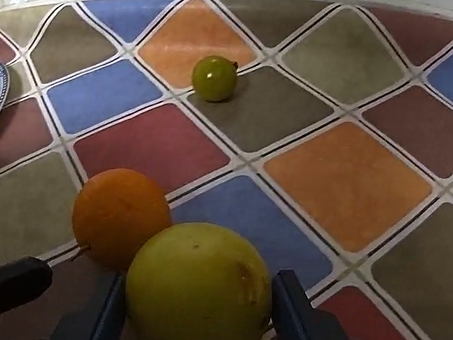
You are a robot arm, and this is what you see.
If the robot picked up the small green fruit located at (214,77), it would carry it to the orange located at (120,216) by moving it to the left in the frame.
With the big yellow-green fruit located at (198,295) as reference, camera depth of the small green fruit located at (214,77): farther.
Horizontal move in the image needed to bring the big yellow-green fruit located at (198,295) to the orange located at (120,216): left.
toward the orange located at (120,216), the camera-relative depth direction for the small green fruit located at (214,77): closer
Looking at the image, the big yellow-green fruit located at (198,295) is positioned relative to the orange located at (120,216) in this vertical direction: down.
The way the big yellow-green fruit located at (198,295) must go, vertically in the frame, to land at the small green fruit located at (214,77) is up.
